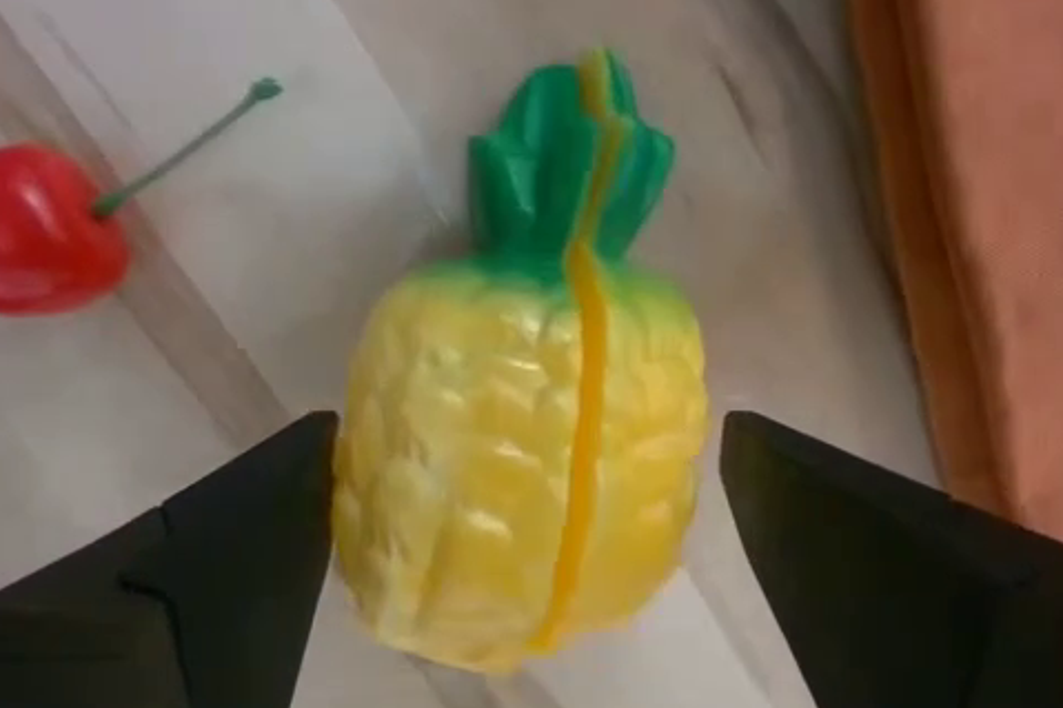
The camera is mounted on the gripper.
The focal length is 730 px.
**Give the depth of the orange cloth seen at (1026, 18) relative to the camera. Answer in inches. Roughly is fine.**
I'd say 4 in.

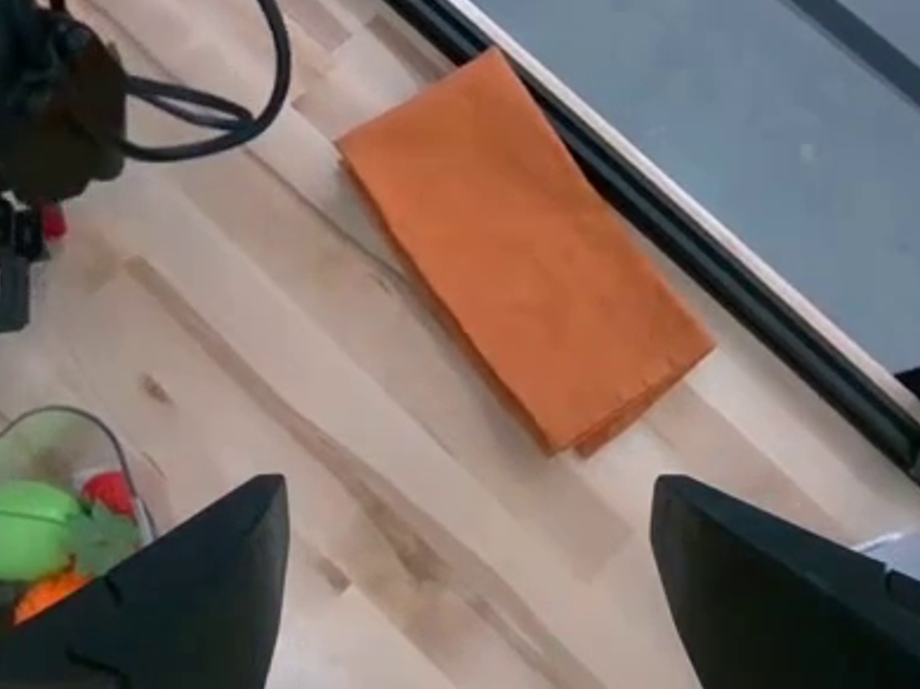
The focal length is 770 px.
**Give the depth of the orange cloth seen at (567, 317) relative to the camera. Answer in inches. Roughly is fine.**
I'd say 18 in.

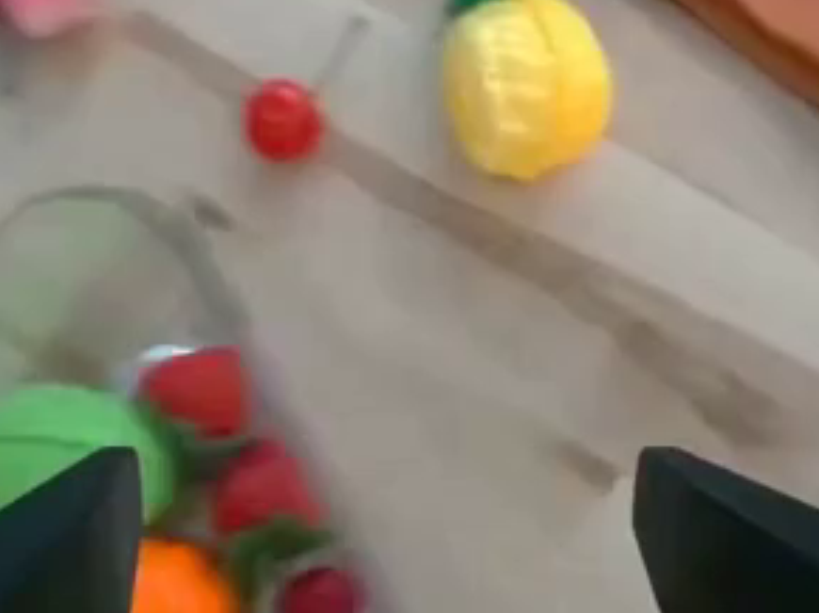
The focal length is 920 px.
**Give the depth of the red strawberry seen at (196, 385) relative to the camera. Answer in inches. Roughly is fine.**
I'd say 11 in.

